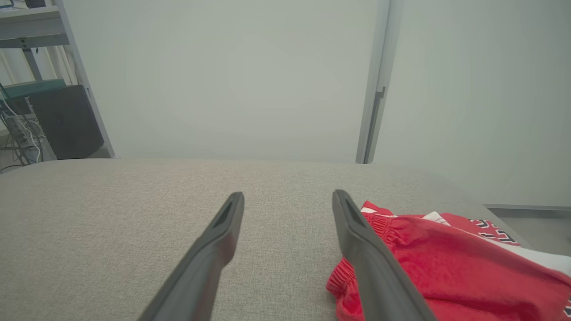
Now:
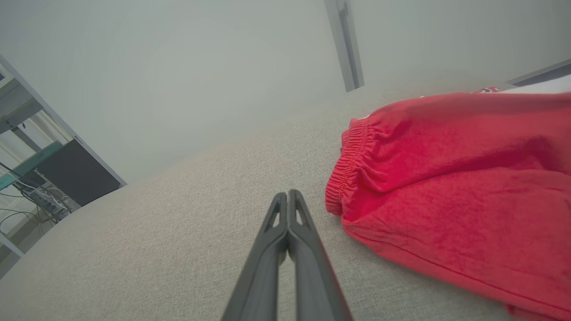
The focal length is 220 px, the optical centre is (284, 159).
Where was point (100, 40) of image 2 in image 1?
[158, 18]
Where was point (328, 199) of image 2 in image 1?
[333, 279]
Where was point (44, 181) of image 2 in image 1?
[30, 112]
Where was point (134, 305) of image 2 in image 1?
[93, 305]
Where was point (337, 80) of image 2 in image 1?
[350, 144]
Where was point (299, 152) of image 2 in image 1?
[306, 208]
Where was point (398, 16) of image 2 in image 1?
[422, 114]
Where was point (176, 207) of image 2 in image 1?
[168, 212]
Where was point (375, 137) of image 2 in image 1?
[394, 240]
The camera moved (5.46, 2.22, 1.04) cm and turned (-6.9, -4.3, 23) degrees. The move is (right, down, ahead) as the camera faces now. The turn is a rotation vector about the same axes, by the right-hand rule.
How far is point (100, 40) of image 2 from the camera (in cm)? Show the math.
In image 1: (158, 18)
Lens distortion: too large to triangulate
Estimated depth ≈ 61.0 cm
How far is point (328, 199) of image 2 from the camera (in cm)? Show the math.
In image 1: (333, 279)
Lens distortion: small
With the camera's turn undone = (333, 279) rotated by (6.9, 4.3, -23) degrees = (385, 219)
Parallax in x = 385 − 328 = 57 px
Pixels from centre = 385 − 284 = 101 px
Depth = (focal length × move right − pixels from centre × move ahead) ÷ parallax = (220 × 5.46 − 101 × 1.04) ÷ 57 = (1201.2 − 105.04) ÷ 57 = 1096.16 ÷ 57 = 19.2 cm
